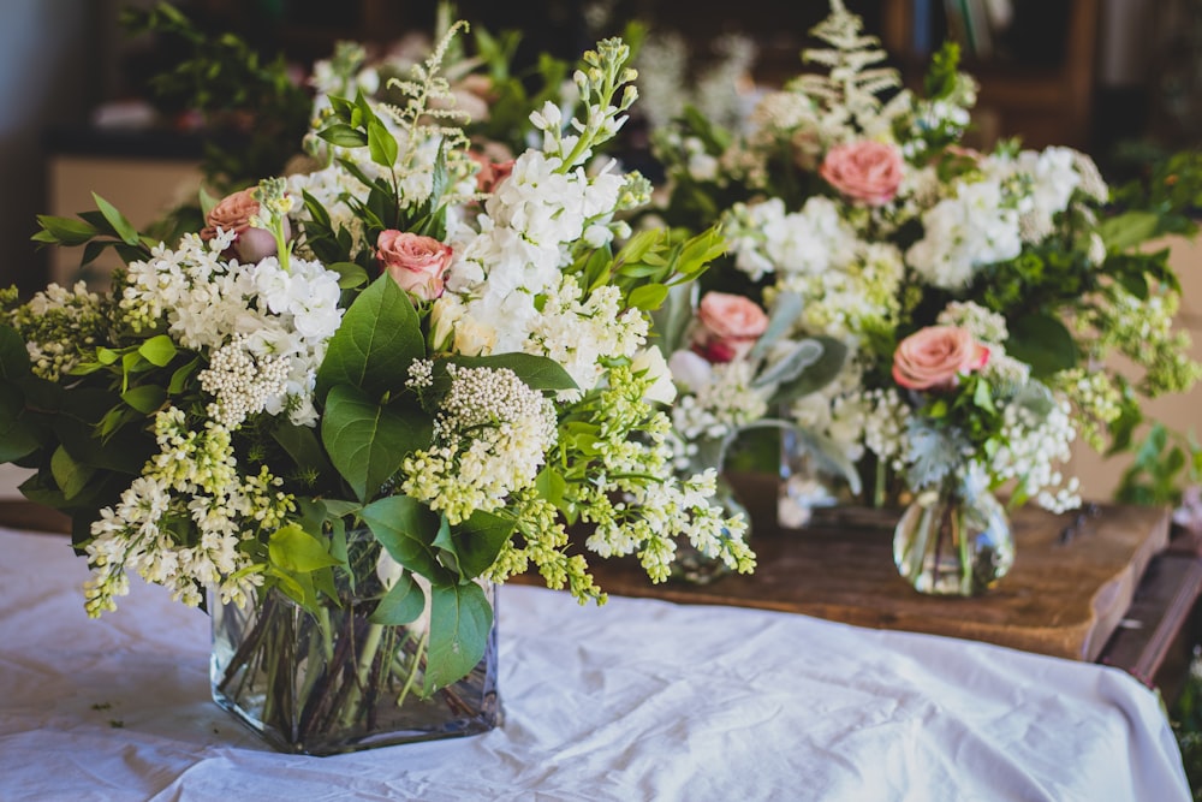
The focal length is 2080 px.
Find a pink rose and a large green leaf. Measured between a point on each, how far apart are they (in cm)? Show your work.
Pink rose: pixel (936, 357), depth: about 141.8 cm
Large green leaf: pixel (374, 342), depth: about 106.3 cm
Difference across the image: about 34.4 cm
Depth difference = 141.8 - 106.3 = 35.5 cm
Distance = sqrt(difference across the image^2 + depth difference^2) = sqrt(34.4^2 + 35.5^2) = 49.4 cm
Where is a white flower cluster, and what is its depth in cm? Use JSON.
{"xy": [533, 268], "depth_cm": 109.4}
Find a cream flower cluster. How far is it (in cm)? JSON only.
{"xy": [241, 315], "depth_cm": 104.5}
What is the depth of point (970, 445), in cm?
144.0
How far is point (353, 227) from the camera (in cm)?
113.8
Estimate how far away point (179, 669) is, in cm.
125.8
